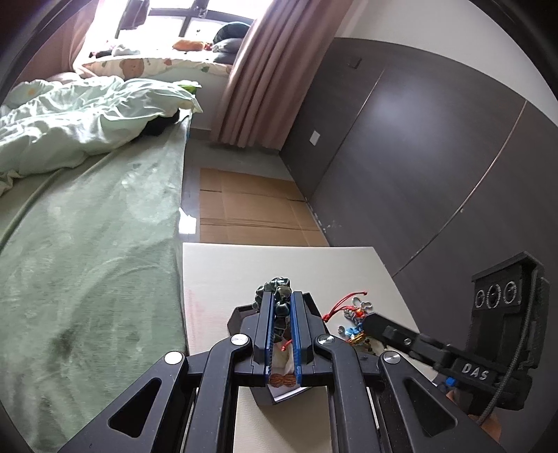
[INFO] the spot at (172, 130) observed depth (m): 0.561
[INFO] the spot at (339, 104) camera depth (m): 1.072
[INFO] more distant of the spot at (276, 240) / the spot at (413, 182): spot at (276, 240)
[INFO] the spot at (261, 69) depth (m): 1.068
[INFO] the spot at (189, 169) distance to camera (m): 1.189
[INFO] estimated depth of the spot at (291, 100) (m): 1.354
[INFO] the spot at (172, 130) to the spot at (413, 182) dist (m): 0.899
